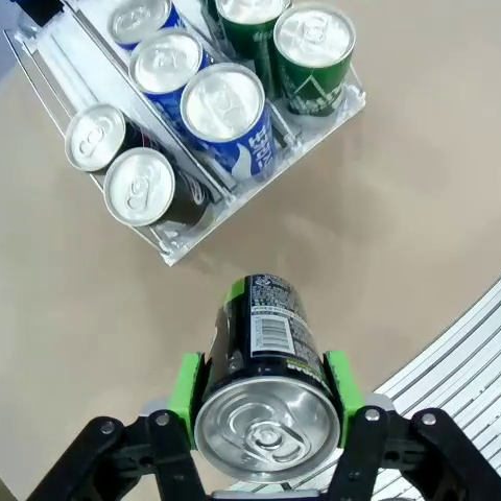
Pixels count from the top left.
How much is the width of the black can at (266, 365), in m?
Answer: Approximately 0.047 meters.
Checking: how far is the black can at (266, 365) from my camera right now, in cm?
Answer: It's 11.6 centimeters away.
